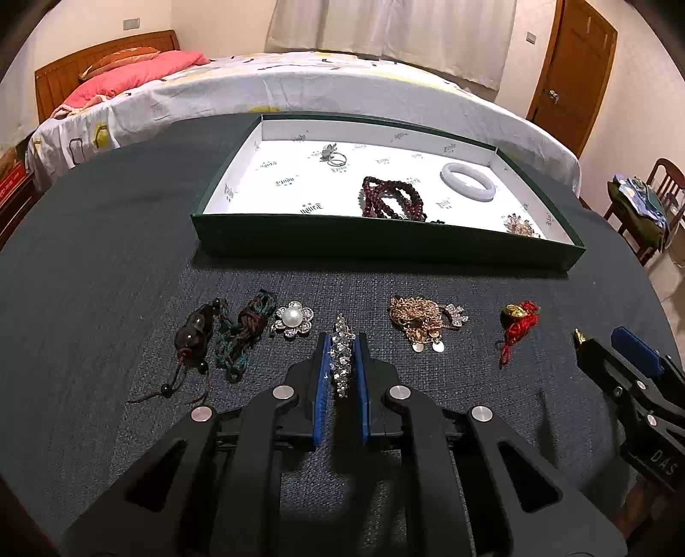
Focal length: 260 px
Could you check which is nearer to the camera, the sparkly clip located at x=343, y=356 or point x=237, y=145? The sparkly clip located at x=343, y=356.
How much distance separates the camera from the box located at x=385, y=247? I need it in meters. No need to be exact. 0.16 m.
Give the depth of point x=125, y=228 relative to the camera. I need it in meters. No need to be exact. 0.17 m.
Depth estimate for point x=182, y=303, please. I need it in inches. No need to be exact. 5 in.
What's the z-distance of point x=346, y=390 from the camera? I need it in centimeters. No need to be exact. 12 cm.
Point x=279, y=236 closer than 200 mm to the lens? Yes.
